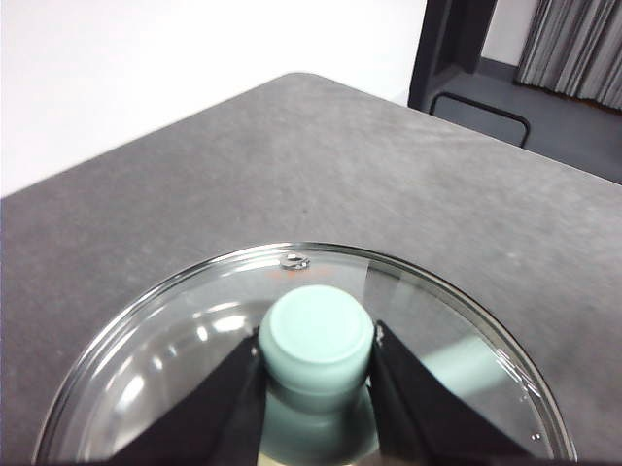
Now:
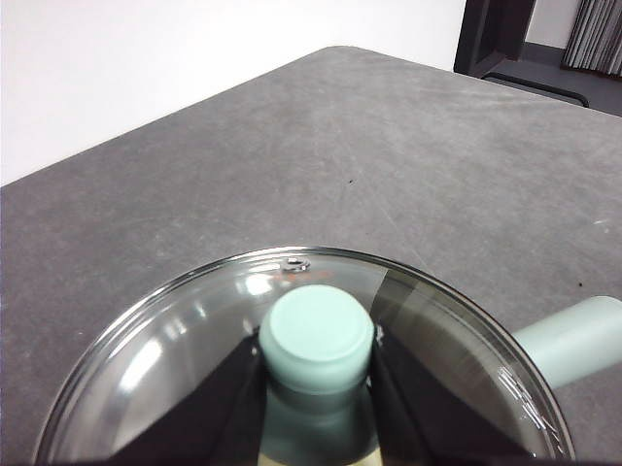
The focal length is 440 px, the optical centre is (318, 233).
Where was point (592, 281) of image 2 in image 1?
[500, 309]
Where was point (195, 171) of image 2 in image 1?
[163, 197]
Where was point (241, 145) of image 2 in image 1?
[206, 172]
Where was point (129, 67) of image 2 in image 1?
[102, 96]
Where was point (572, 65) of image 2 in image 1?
[524, 82]
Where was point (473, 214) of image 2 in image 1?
[408, 245]
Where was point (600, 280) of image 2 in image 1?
[505, 306]
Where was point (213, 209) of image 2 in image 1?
[179, 235]
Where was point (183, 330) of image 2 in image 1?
[163, 369]
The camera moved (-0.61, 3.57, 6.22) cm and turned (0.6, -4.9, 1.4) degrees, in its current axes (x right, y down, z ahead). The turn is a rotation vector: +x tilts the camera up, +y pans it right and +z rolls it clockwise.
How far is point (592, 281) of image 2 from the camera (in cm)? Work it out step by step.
Same point in image 1: (500, 309)
Lens distortion: small
Without the rotation = (500, 309) rotated by (-0.6, 4.9, -1.4) degrees = (548, 312)
Parallax in x = 548 − 592 = -44 px
Pixels from centre = 548 − 318 = 230 px
Depth = (focal length × move right − pixels from centre × move ahead) ÷ parallax = (440 × (-0.61) − 230 × 6.22) ÷ (-44) = (-268.4 − 1430.6) ÷ (-44) = -1699 ÷ (-44) = 38.6 cm
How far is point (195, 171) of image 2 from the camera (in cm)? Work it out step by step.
Same point in image 1: (163, 197)
Lens distortion: small
Without the rotation = (163, 197) rotated by (-0.6, 4.9, -1.4) degrees = (204, 206)
Parallax in y = 206 − 171 = 35 px
Pixels from centre = 206 − 233 = -27 px
Depth = (focal length × move down − pixels from centre × move ahead) ÷ parallax = (440 × 3.57 − (-27) × 6.22) ÷ 35 = (1570.8 − (-167.94)) ÷ 35 = 1738.74 ÷ 35 = 49.7 cm
